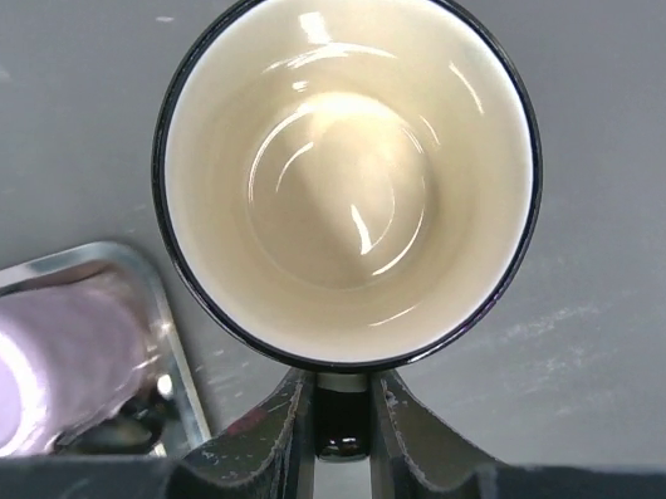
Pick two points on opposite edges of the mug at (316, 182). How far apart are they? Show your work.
Physical span ≈ 9.3 cm
Edge pixels: (152, 182), (540, 182)
Span in the image = 540 - 152 = 388 px
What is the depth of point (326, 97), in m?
0.143
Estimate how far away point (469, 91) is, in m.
0.126
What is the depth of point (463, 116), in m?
0.132
